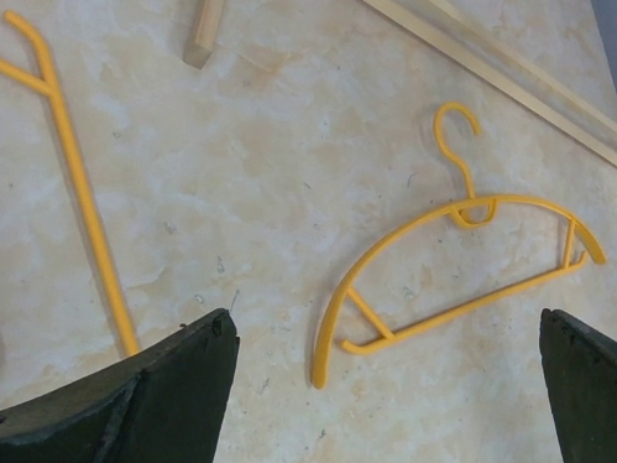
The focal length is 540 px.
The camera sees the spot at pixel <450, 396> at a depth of 41.8 centimeters.
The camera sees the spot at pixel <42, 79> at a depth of 32.6 centimeters.
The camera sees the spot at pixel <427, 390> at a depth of 40.8 centimeters.
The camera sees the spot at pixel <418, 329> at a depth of 41.1 centimeters.
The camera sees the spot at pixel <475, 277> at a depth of 46.4 centimeters.
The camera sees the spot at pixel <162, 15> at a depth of 37.5 centimeters.
